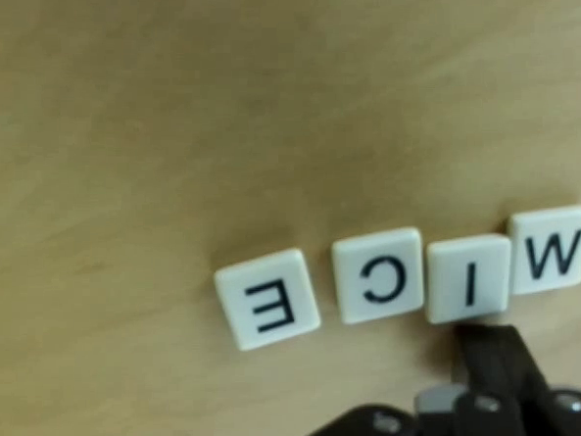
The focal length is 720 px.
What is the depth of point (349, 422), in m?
0.12
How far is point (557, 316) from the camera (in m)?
0.17
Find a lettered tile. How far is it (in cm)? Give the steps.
Location: (263, 283)
Edge pixels: (225, 312), (310, 287)
Span in pixels = √((310 - 225)² + (312 - 287)²) = 89 px
True span ≈ 1.8 cm
Distance = focal length · true span / span in pixels = 720 · 1.8 / 89 = 14.6 cm
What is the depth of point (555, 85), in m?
0.14
